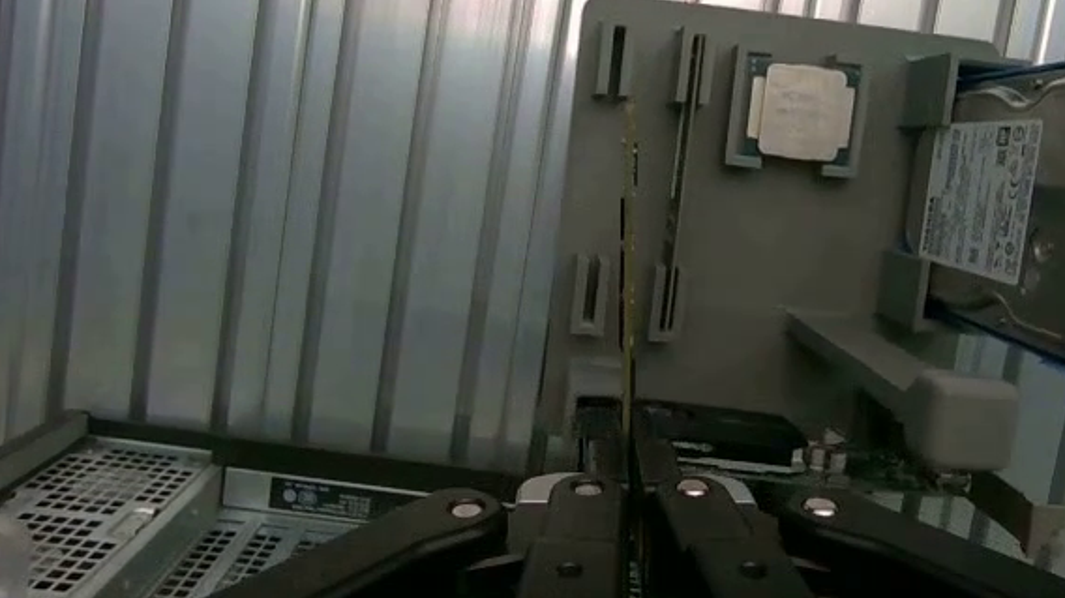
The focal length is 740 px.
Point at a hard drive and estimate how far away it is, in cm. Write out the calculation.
Pixel: (1050, 199)
Edge pixels: (1049, 66), (1049, 353)
Span in the image = 353 - 66 = 287 px
Actual span ≈ 10.5 cm
Depth = focal length × actual span / span in the image = 740 × 10.5 / 287 = 27.1 cm
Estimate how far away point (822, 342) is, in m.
0.324
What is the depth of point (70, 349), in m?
0.351
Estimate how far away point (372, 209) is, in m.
0.356
